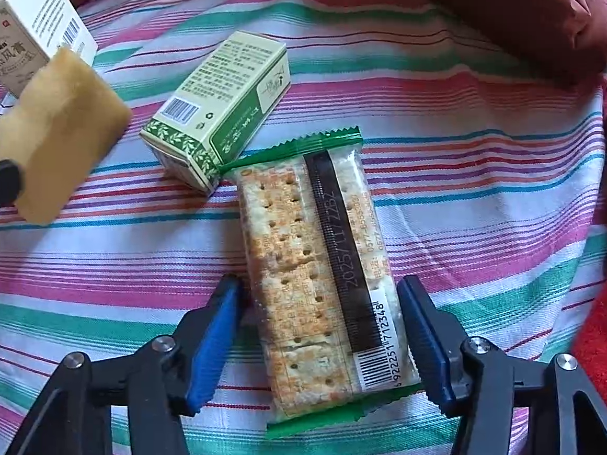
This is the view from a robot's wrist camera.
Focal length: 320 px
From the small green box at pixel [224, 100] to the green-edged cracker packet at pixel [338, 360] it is 0.103 meters.
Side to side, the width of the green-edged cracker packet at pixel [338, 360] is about 0.047 meters.
